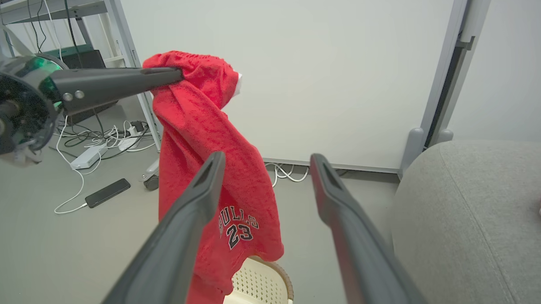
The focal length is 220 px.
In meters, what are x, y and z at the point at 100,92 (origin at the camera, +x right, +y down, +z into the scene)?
(-0.105, -0.037, 0.129)

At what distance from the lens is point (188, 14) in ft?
2.10

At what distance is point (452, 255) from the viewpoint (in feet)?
0.86

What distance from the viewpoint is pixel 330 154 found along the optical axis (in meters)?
0.78

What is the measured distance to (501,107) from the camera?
1.848ft

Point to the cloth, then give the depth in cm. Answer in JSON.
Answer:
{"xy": [239, 173], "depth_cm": 16.1}

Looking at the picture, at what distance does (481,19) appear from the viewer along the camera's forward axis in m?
0.47

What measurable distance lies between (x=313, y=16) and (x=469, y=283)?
620 millimetres

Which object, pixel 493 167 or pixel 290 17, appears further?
pixel 290 17

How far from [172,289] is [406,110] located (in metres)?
0.74

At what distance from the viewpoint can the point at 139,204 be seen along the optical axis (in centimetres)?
81.1

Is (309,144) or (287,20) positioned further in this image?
(309,144)

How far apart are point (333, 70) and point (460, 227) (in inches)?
19.50

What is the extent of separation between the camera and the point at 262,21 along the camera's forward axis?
60.4 cm

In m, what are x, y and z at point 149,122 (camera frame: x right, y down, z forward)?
(-0.604, -0.148, 1.064)

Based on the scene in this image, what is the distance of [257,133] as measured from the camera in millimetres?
817

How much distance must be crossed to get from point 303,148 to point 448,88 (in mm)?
462

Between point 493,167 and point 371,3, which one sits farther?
point 371,3
